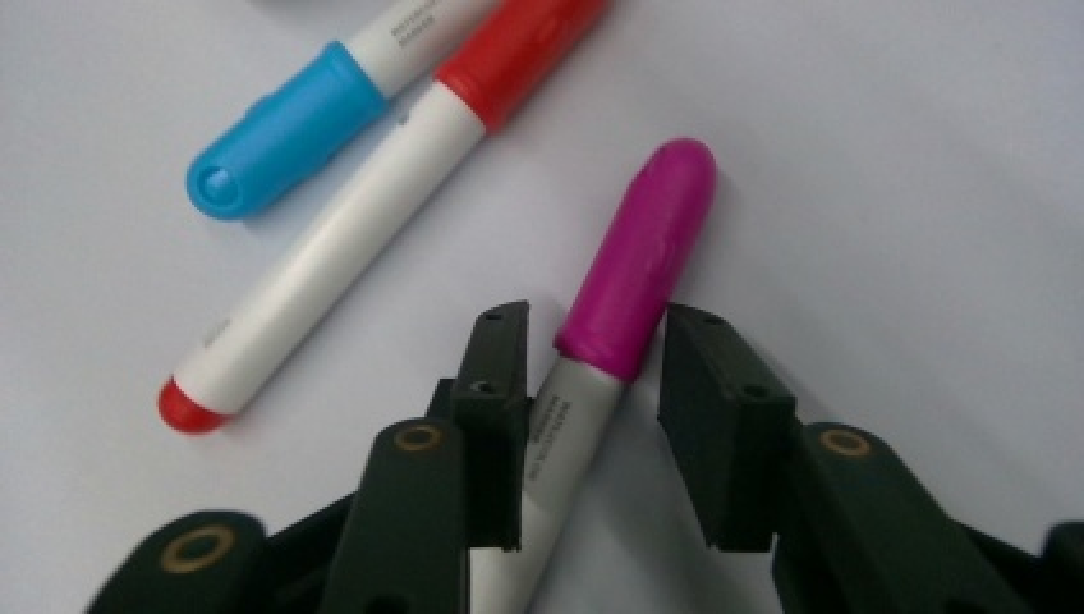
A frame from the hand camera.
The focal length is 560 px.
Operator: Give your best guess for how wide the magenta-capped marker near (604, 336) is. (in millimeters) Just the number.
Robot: 16
